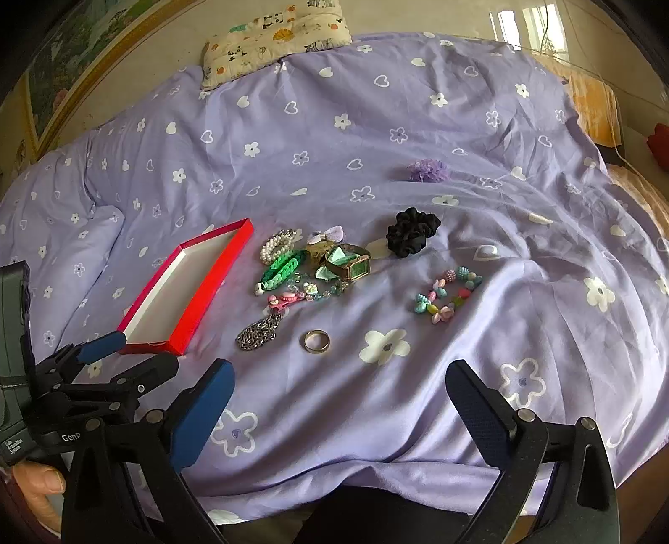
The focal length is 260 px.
- Pixel (307, 204) and pixel (228, 457): which of them is farther from the lens? Tell me briefly.
- Pixel (307, 204) is further away.
- Which one's further back, pixel (254, 454) or pixel (432, 284)? Tell me briefly.
- I'd go with pixel (432, 284).
- Distance of pixel (420, 429) from the lens? Tell me briefly.
- About 14.6 centimetres.
- in the picture how much farther away pixel (296, 196) is than pixel (369, 245)
Tell me briefly.
- It's 16.6 centimetres farther away.
- For the log: distance between pixel (228, 457) and pixel (307, 204)? Tell me briefly.
- They're about 41.2 centimetres apart.
- Could you work out the distance between pixel (254, 454) and pixel (432, 284)? Tell me briefly.
- Roughly 22.3 centimetres in a straight line.
